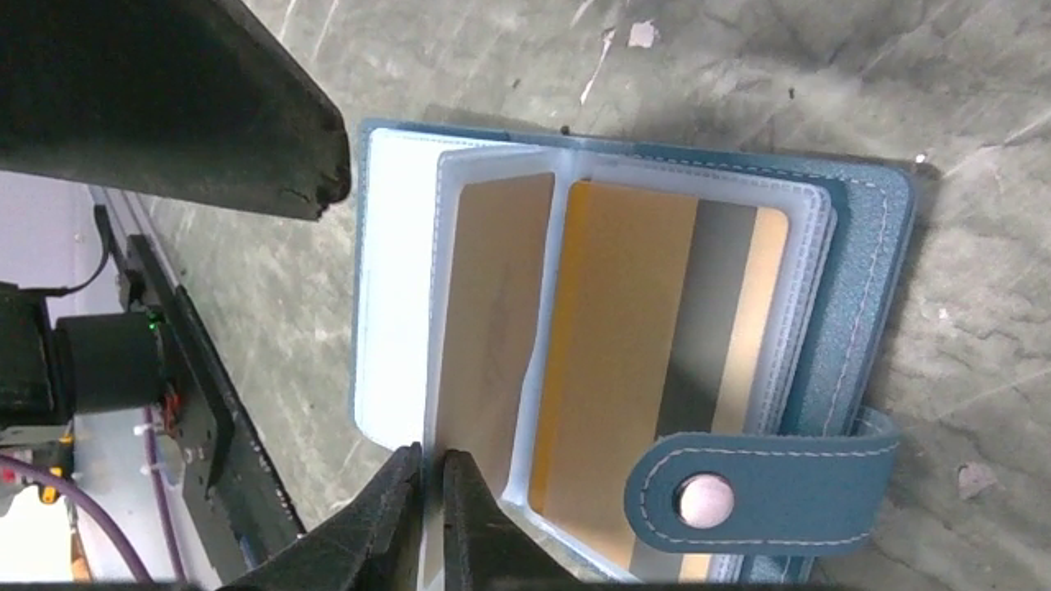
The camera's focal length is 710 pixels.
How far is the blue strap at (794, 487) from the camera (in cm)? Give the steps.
True size ≈ 4.7 cm
Edges: (626, 511), (889, 475)
Apparent size = sqrt((889 - 626)^2 + (511 - 475)^2) = 265 px
Depth = focal length * true size / apparent size = 710 * 4.7 / 265 = 12.6 cm
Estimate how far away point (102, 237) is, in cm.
58.9
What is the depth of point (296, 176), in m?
0.10
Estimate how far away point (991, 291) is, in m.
0.11
